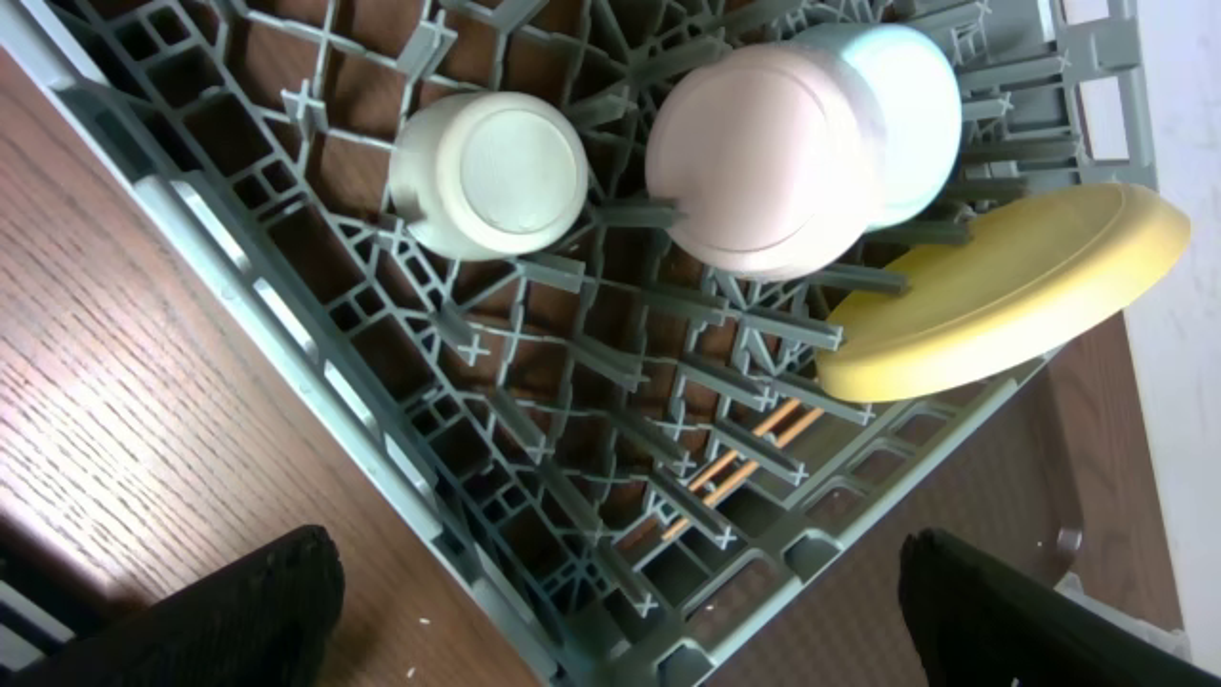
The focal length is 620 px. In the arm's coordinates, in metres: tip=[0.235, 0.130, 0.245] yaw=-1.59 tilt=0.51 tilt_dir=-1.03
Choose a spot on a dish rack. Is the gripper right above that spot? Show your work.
Dish rack: pixel (565, 397)
Where the gripper would land: (403, 324)
Offset right in the picture: about 0.088 m
Offset up in the picture: about -0.048 m
Picture right, in the arm's axes = (cos(yaw), sin(yaw)) = (cos(-1.59), sin(-1.59)) = (-0.019, -1.000)
Picture up, in the arm's axes = (-sin(yaw), cos(yaw)) = (1.000, -0.019)
Move = offset right * picture right + offset up * picture up = 0.088 * (-0.019, -1.000) + (-0.048) * (1.000, -0.019) = (-0.050, -0.087) m
Target = tip + move = (0.235, 0.130) + (-0.050, -0.087) = (0.185, 0.043) m
Distance to move = sqrt((-0.050)^2 + (-0.087)^2) = 0.100 m
Lined up (within 0.02 m)? 0.100 >= 0.02, so no
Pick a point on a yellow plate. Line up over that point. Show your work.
Yellow plate: pixel (1071, 250)
Where the gripper would land: (403, 324)
Offset right in the picture: about 0.263 m
Offset up in the picture: about 0.043 m
Picture right, in the arm's axes = (cos(yaw), sin(yaw)) = (cos(-1.59), sin(-1.59)) = (-0.019, -1.000)
Picture up, in the arm's axes = (-sin(yaw), cos(yaw)) = (1.000, -0.019)
Move = offset right * picture right + offset up * picture up = 0.263 * (-0.019, -1.000) + 0.043 * (1.000, -0.019) = (0.038, -0.264) m
Target = tip + move = (0.235, 0.130) + (0.038, -0.264) = (0.273, -0.134) m
Distance to move = sqrt(0.038^2 + (-0.264)^2) = 0.267 m
Lined up already (within 0.02 m)? 0.267 >= 0.02, so no
